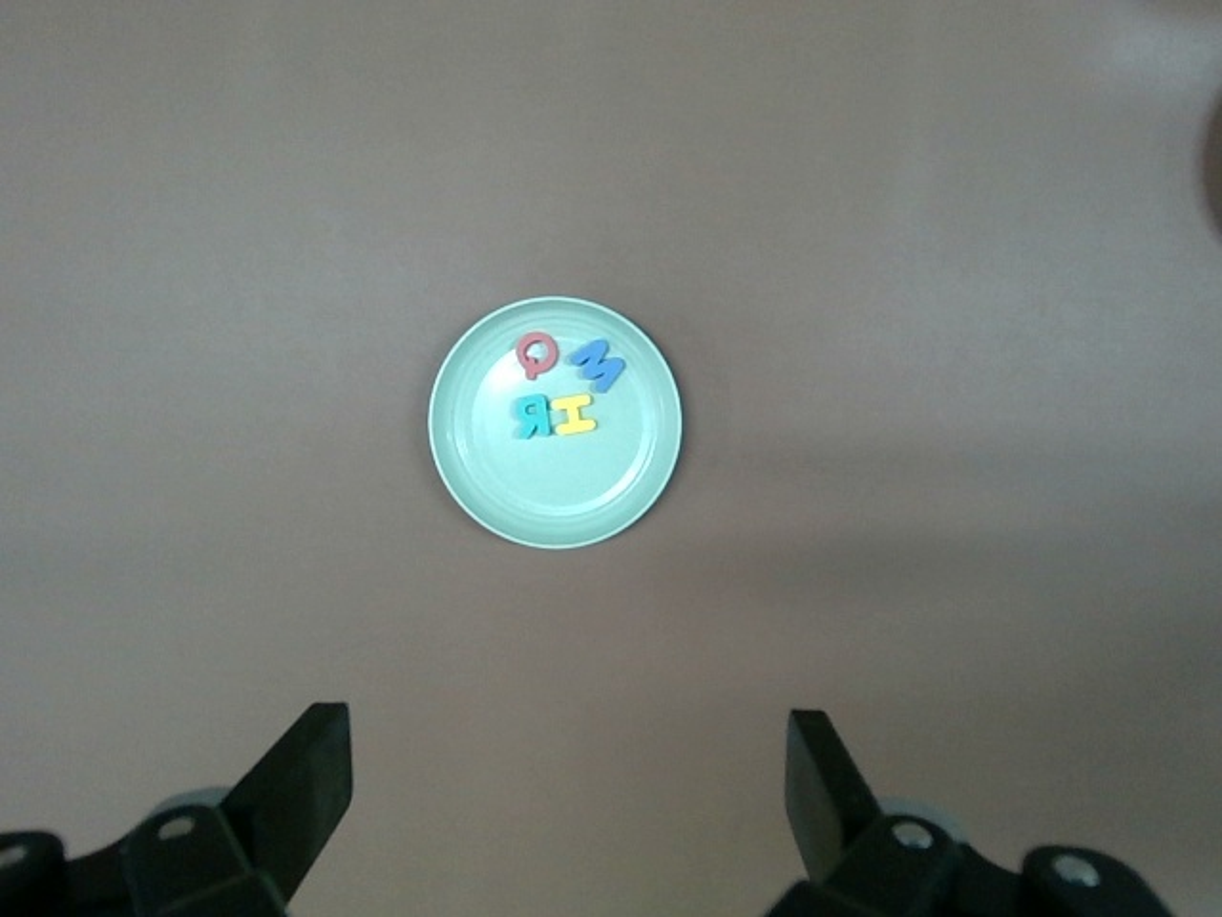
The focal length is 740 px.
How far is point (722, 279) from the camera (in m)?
0.601
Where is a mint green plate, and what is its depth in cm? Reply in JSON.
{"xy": [573, 495], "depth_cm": 61.2}
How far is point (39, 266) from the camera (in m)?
0.581
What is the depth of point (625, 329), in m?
0.584
